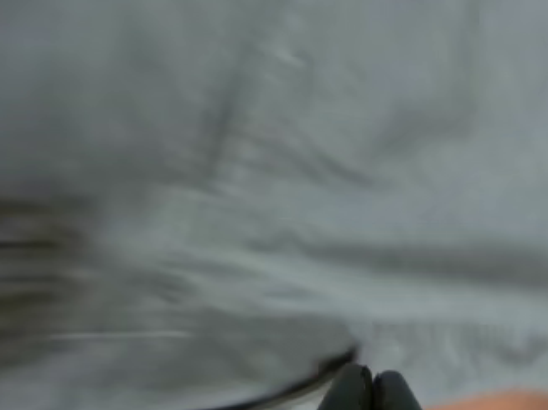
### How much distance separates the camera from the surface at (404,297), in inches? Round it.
13 in.

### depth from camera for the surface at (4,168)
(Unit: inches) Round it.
9 in.

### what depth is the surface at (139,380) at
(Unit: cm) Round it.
30 cm.

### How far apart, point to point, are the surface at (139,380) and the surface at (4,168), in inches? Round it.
5 in.

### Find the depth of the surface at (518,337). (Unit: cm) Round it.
36 cm.

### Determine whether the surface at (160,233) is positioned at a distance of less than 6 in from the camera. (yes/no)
No.

